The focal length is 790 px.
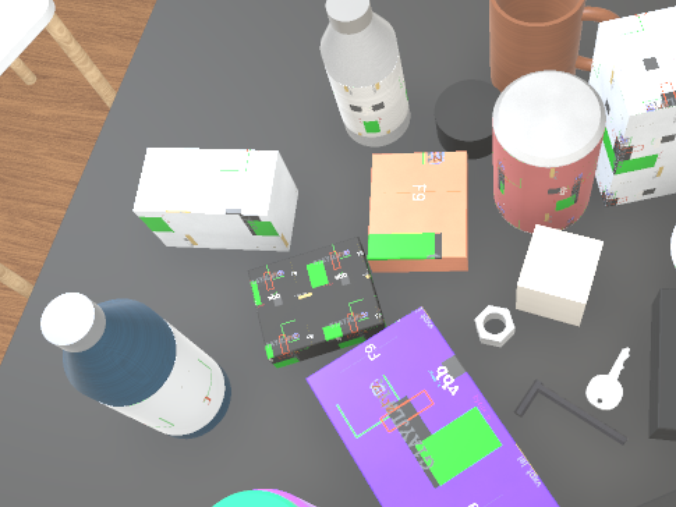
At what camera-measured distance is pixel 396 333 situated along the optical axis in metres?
0.55

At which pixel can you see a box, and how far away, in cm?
(418, 212), 59.4 cm

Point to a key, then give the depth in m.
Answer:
[608,386], 0.538 m

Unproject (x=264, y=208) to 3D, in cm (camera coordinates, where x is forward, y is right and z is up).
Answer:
(57.7, -5.2, 3.2)

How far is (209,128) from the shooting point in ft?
2.28

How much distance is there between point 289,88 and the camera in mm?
696

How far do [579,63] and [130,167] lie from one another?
38.0 centimetres

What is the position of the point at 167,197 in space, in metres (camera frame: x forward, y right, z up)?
(0.596, -0.123, 0.041)

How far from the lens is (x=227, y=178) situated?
0.59 meters

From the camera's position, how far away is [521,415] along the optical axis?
21.29 inches

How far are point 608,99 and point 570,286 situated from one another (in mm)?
128

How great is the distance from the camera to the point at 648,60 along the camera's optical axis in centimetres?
49.6

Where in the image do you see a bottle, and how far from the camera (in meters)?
[364,68], 0.568 meters

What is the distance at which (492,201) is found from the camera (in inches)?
24.27

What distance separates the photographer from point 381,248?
0.59 m
